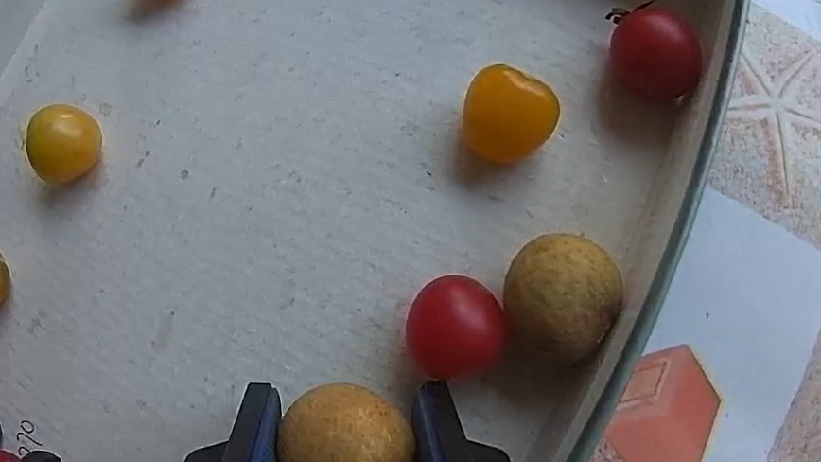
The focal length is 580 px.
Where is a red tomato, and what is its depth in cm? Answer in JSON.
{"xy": [454, 325], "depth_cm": 11.1}
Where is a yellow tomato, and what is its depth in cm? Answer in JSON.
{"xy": [512, 111], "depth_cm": 11.6}
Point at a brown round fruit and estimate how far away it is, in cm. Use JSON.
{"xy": [344, 444], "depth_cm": 10.6}
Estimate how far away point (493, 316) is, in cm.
11.1
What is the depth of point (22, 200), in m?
0.160
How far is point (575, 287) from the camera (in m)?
0.103
